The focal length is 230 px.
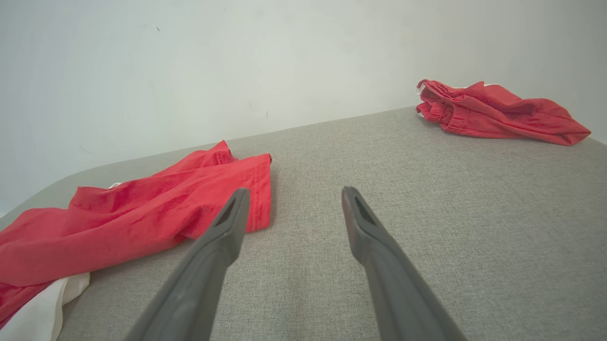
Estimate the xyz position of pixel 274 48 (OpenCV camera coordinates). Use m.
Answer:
(-0.070, -0.322, 0.529)

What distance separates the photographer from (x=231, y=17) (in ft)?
1.639

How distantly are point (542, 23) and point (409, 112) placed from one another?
41.8cm

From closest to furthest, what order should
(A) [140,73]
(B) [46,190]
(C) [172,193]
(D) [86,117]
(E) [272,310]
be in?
1. (E) [272,310]
2. (C) [172,193]
3. (B) [46,190]
4. (A) [140,73]
5. (D) [86,117]

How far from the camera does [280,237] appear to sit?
0.221 meters

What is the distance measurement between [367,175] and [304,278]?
139 millimetres

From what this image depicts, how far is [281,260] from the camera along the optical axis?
0.202m

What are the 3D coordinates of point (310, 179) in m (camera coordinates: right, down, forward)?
(0.008, -0.010, 0.281)

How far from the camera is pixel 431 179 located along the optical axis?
9.53 inches

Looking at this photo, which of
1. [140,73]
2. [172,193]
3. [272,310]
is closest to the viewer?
[272,310]

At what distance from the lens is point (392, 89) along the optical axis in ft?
1.858

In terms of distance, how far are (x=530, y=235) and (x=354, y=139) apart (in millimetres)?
229

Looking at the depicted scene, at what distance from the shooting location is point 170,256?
22.8 cm

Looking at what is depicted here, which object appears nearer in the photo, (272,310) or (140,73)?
(272,310)

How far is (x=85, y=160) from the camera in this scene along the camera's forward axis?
702mm

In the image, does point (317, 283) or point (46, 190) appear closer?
point (317, 283)

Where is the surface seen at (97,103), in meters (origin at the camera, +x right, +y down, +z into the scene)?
(-0.565, -0.231, 0.607)

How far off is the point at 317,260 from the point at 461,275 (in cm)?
10.6

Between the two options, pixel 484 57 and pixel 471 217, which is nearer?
pixel 471 217

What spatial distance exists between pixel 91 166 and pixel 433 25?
1.027 meters

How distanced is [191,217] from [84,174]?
50.5 centimetres

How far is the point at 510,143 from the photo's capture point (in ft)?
0.889

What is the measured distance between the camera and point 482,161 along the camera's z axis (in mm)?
252
